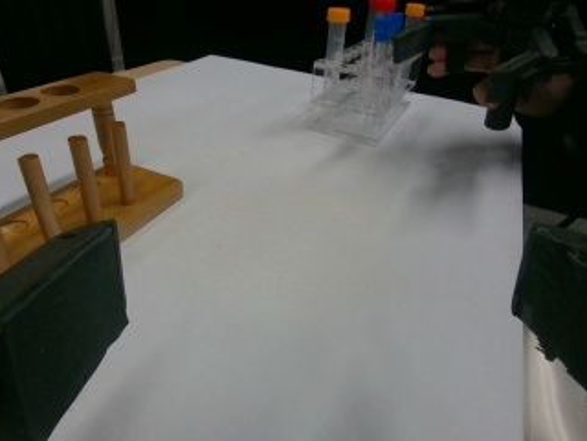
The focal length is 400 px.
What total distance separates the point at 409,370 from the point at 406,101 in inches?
16.31

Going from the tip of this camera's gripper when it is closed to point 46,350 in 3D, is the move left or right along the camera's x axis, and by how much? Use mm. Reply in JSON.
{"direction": "left", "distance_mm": 44}

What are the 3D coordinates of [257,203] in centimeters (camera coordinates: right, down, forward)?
(-2.8, -1.4, 31.3)

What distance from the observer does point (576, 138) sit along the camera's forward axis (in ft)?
1.350

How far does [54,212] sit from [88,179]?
2.8 centimetres

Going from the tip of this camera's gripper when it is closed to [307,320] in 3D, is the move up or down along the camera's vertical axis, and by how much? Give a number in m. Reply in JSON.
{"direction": "down", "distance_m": 0.047}

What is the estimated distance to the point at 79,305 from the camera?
68 millimetres

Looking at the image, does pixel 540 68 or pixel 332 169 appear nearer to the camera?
pixel 540 68

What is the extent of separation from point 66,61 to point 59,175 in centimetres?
238.5

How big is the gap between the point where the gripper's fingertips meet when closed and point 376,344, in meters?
0.116

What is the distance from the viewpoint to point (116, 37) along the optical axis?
2518mm

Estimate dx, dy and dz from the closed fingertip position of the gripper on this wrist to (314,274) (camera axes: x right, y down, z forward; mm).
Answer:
(7, 26, 135)

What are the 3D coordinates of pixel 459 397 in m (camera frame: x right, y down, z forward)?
(0.077, 0.082, 0.187)

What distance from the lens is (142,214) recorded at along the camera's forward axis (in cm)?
27.0

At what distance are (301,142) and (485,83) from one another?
17.8 cm

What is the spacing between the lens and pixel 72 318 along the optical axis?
0.217 feet

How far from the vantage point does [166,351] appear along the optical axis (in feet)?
0.633

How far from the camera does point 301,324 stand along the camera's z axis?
0.705 feet

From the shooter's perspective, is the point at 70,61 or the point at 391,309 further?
the point at 70,61

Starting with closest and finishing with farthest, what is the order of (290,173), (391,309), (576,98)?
(391,309) < (290,173) < (576,98)

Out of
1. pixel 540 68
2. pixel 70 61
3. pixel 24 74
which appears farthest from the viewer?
pixel 70 61

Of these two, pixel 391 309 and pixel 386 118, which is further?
pixel 386 118

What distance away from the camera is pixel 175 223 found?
11.07 inches

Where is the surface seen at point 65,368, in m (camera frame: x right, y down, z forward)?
(-0.038, 0.025, 0.064)

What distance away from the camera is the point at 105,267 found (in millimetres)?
76

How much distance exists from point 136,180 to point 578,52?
0.331 meters
